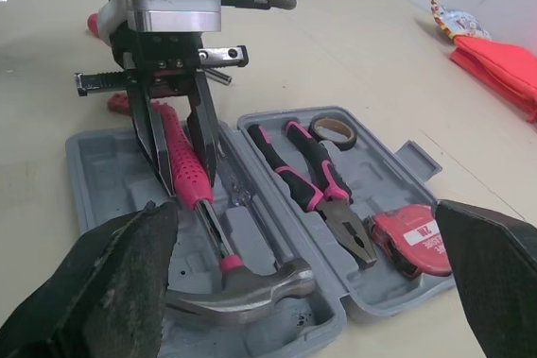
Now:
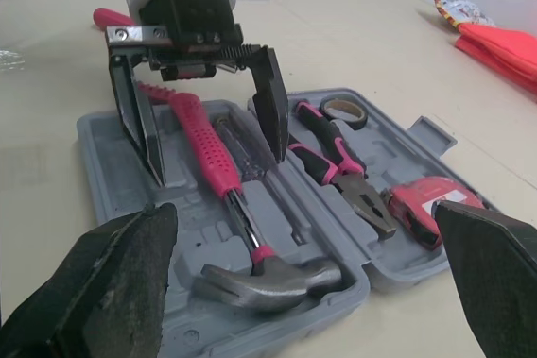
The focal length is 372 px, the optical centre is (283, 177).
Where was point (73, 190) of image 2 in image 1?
[60, 211]
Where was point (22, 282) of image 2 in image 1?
[6, 309]
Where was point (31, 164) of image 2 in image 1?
[19, 183]
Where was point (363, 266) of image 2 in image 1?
[341, 299]
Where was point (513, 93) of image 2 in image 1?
[504, 110]
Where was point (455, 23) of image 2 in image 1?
[451, 34]
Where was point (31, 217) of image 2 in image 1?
[18, 240]
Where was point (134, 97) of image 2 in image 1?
moved
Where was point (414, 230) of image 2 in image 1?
[395, 259]
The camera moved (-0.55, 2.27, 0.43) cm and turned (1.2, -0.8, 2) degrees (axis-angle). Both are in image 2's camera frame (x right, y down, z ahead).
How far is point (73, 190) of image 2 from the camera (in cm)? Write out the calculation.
Match in image 1: (60, 211)
Lens distortion: small
Without the rotation = (60, 211) rotated by (-1.2, 0.8, -2) degrees = (68, 226)
Shift in y = 226 − 190 = 36 px
Pixels from centre = 226 − 177 = 49 px
Depth = (focal length × move down − pixels from centre × move ahead) / shift = (372 × 2.27 − 49 × 0.43) / 36 = (844.44 − 21.07) / 36 = 823.37 / 36 = 22.9 cm
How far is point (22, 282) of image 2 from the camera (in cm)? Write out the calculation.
Match in image 1: (6, 309)
Lens distortion: small
Without the rotation = (6, 309) rotated by (-1.2, 0.8, -2) degrees = (17, 326)
Shift in y = 326 − 282 = 44 px
Pixels from centre = 326 − 177 = 149 px
Depth = (focal length × move down − pixels from centre × move ahead) / shift = (372 × 2.27 − 149 × 0.43) / 44 = (844.44 − 64.07) / 44 = 780.37 / 44 = 17.7 cm
